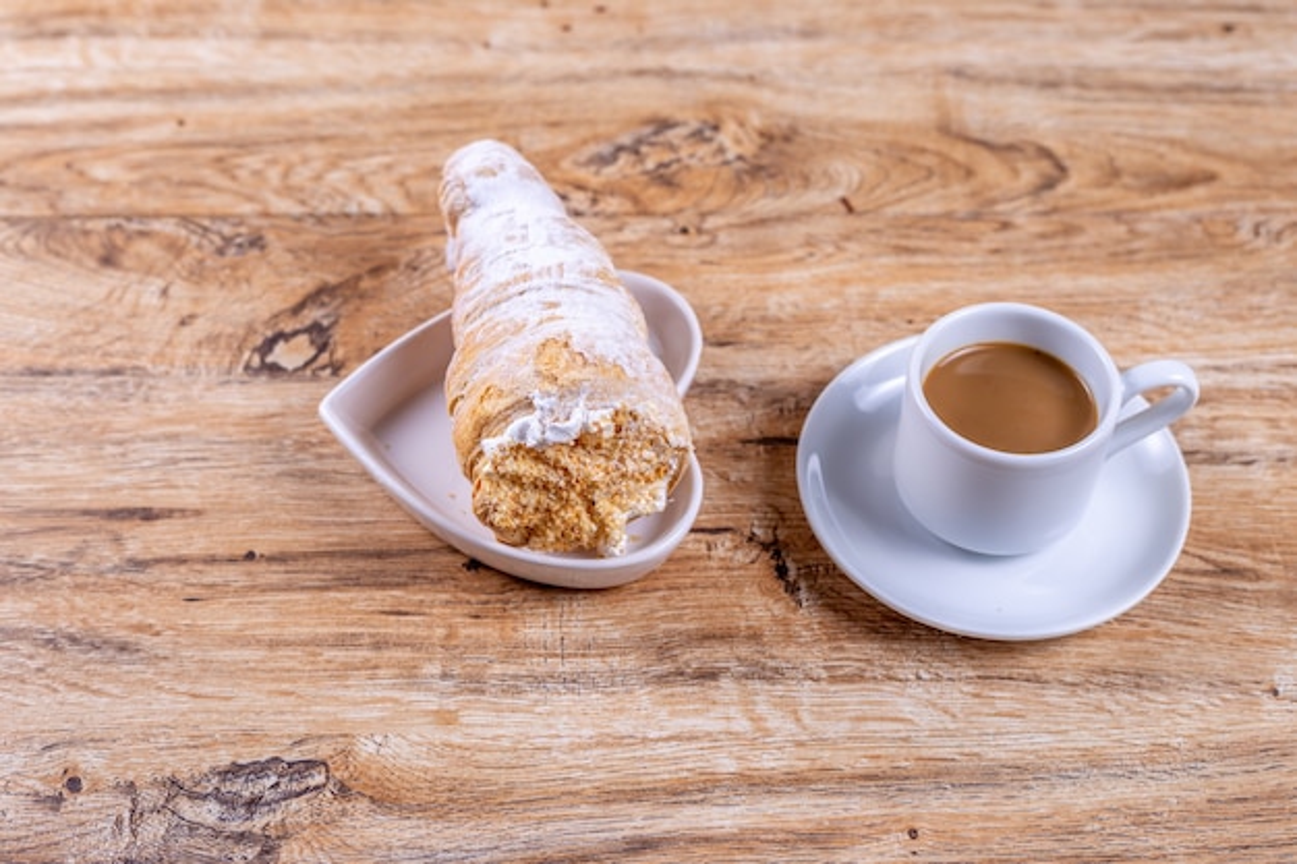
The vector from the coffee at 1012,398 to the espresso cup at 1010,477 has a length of 3.3 cm.
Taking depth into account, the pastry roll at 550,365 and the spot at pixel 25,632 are 17.8 cm apart.
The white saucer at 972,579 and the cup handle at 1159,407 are 7.4 cm apart.
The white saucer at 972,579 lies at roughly 57.2 cm from the camera.
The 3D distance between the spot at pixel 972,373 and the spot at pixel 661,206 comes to 16.2 cm.
